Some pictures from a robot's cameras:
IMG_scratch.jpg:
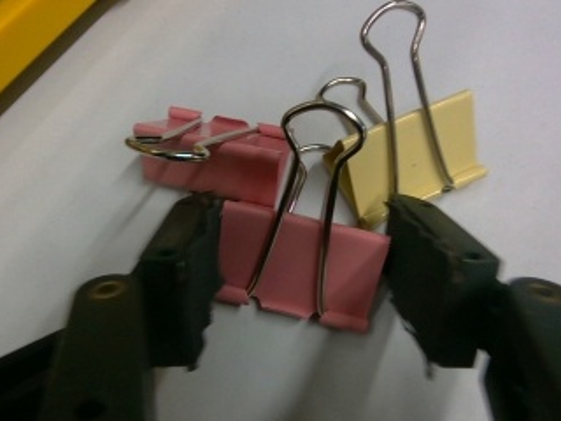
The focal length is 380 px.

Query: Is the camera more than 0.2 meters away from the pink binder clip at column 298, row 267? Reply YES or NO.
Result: NO
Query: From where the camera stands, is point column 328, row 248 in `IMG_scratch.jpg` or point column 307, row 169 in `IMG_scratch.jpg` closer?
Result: Point column 328, row 248 in `IMG_scratch.jpg`
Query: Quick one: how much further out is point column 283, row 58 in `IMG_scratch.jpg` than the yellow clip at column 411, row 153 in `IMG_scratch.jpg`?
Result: 0.029 meters
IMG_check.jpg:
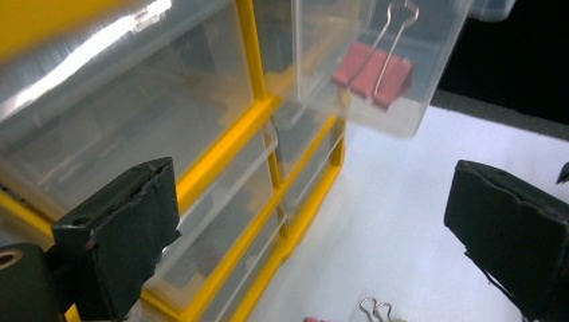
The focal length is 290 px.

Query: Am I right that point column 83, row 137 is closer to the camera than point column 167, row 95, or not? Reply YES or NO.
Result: YES
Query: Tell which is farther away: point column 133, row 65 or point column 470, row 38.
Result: Point column 470, row 38
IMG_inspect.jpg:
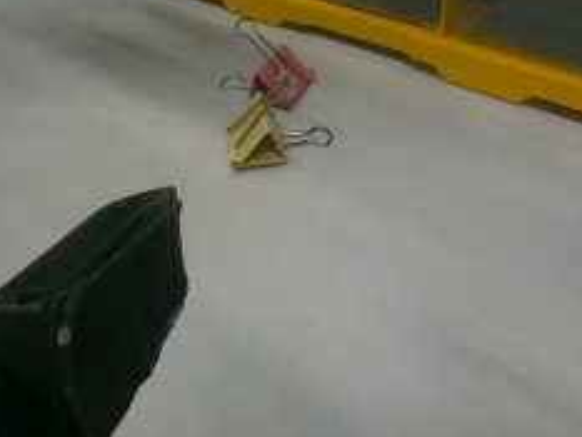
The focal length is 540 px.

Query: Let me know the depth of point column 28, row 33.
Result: 0.413 meters
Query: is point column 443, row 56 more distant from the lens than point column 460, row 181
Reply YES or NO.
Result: YES
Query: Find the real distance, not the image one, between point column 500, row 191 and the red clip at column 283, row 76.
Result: 0.145 meters
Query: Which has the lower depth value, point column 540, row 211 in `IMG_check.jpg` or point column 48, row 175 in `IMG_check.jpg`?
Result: Point column 540, row 211 in `IMG_check.jpg`
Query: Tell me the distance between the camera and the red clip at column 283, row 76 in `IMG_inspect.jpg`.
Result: 0.321 meters
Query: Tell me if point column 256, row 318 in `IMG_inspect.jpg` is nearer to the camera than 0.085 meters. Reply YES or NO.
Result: NO
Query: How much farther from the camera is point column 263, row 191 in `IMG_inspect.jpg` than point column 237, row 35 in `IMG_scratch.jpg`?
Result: 0.123 meters
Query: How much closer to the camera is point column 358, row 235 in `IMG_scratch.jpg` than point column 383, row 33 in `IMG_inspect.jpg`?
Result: 0.261 meters
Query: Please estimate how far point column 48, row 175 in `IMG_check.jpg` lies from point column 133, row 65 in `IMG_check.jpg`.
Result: 0.045 meters
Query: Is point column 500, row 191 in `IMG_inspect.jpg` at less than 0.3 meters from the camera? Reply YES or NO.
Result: YES
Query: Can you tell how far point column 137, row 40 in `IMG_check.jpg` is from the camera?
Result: 0.092 meters
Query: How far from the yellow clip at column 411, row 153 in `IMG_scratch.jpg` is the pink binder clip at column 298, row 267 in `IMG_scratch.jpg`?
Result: 0.049 meters
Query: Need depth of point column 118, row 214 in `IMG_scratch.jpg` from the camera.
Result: 0.112 meters
